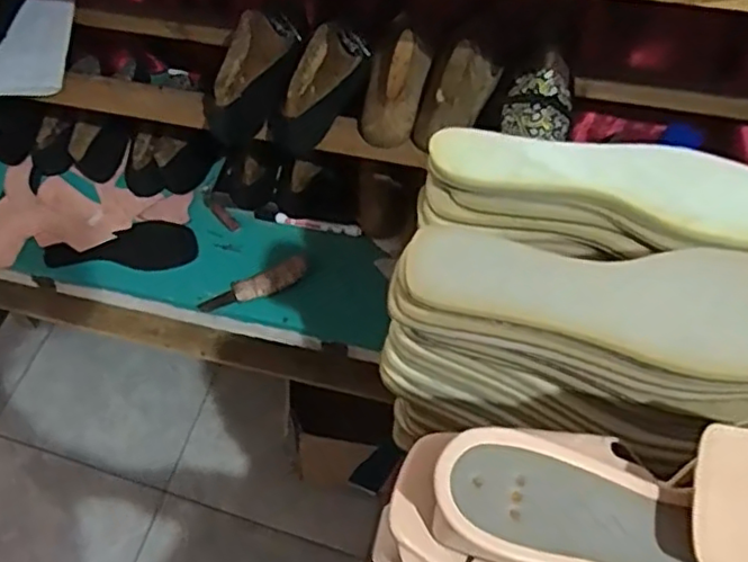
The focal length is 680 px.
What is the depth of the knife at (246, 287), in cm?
86.3
